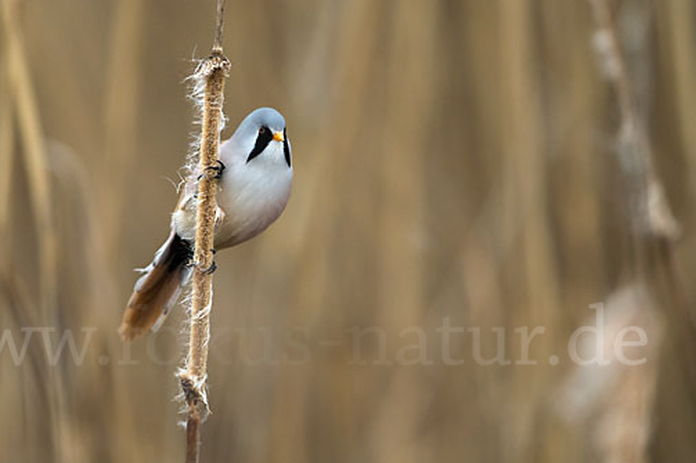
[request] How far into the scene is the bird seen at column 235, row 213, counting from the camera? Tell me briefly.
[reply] It's 62.3 centimeters away.
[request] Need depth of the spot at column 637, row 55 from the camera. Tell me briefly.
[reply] 87.7 centimeters or so.
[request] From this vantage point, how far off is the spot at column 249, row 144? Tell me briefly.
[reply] 65.0 centimeters from the camera.
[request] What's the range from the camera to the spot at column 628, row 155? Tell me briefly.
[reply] That's 78.6 centimeters.
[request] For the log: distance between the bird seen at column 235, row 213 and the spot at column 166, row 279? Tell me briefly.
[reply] Just about 8.9 centimeters.
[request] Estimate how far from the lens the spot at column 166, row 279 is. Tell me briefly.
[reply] I'd estimate 69.4 centimeters.
